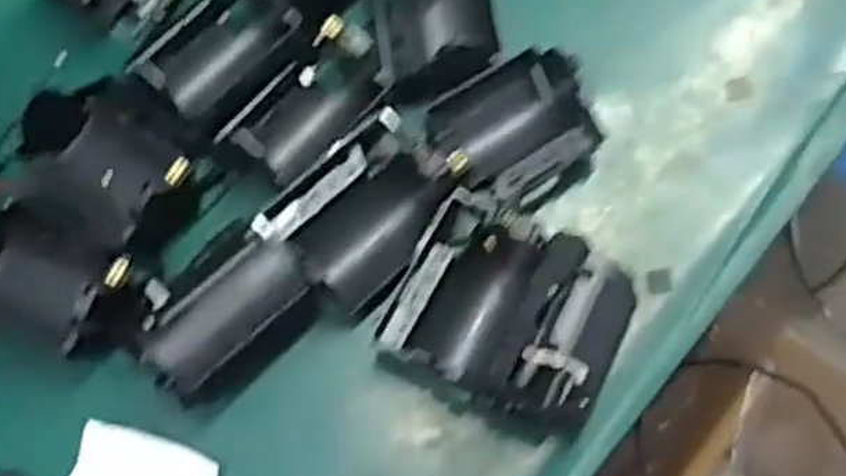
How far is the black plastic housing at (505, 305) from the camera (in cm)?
37.1
